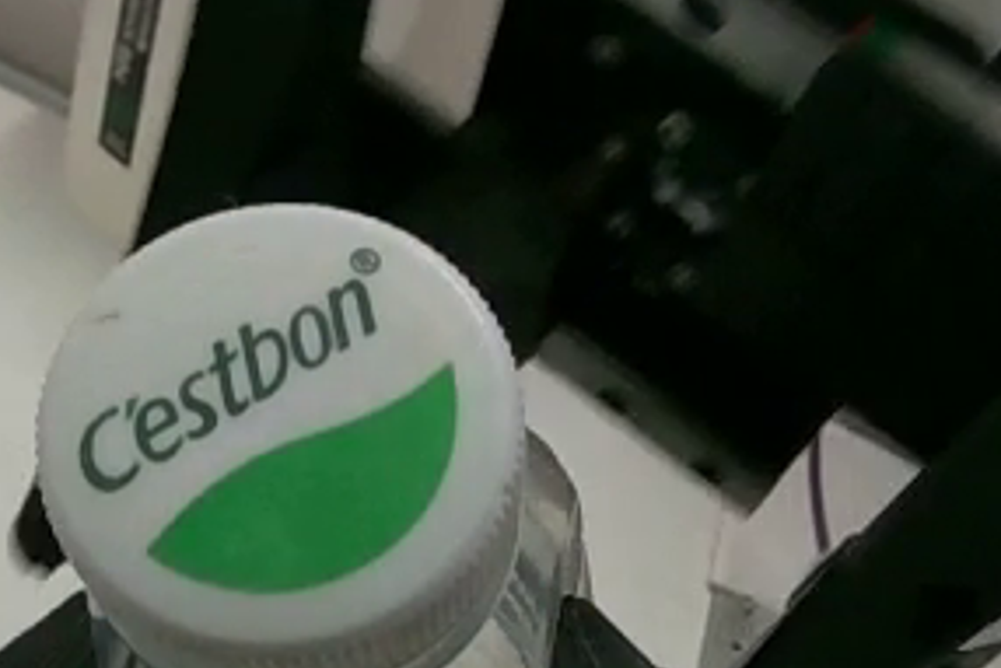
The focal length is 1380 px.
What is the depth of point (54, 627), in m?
0.130
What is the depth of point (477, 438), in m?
0.087
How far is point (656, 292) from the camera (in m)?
0.221
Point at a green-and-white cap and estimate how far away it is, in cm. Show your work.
Position in the image: (281, 421)
Edge pixels: (40, 459), (523, 459)
Span in the image = 523 - 40 = 483 px
True span ≈ 3.1 cm
Distance = focal length × true span / span in the image = 1380 × 3.1 / 483 = 8.9 cm
